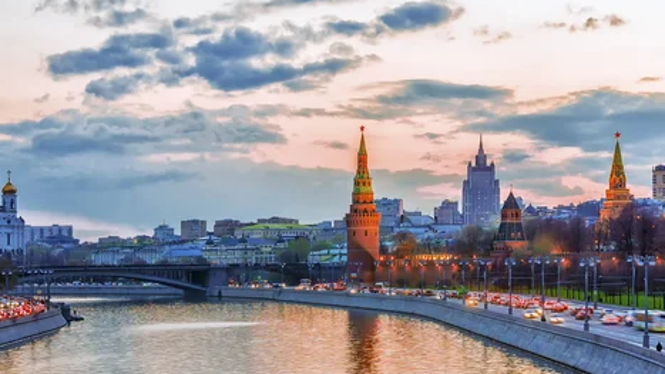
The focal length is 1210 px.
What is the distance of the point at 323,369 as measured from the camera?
67773 mm

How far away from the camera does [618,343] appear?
179 feet

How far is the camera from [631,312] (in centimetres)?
7635

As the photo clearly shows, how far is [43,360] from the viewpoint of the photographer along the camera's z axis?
7199 cm

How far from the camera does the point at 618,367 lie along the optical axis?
53.8m

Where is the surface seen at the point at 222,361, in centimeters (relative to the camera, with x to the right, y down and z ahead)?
(-650, 1039, 7170)

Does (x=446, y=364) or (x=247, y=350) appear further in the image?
(x=247, y=350)

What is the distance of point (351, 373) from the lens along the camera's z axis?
64836mm

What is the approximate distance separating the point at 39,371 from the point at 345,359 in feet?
59.1

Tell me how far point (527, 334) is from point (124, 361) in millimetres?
24009

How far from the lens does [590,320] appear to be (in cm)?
7460

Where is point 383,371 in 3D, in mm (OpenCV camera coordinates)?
(2765, 9986, 65214)

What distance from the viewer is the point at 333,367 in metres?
68.2

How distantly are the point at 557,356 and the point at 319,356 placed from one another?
16.5 metres

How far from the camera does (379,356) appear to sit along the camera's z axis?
73.5 meters

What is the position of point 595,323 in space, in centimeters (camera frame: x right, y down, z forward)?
(1578, 819, 7241)

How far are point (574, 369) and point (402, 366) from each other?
10.4 m

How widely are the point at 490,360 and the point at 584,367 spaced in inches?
380

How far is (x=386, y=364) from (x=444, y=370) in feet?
17.3

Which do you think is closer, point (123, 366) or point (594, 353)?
point (594, 353)

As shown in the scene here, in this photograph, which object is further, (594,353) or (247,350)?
(247,350)
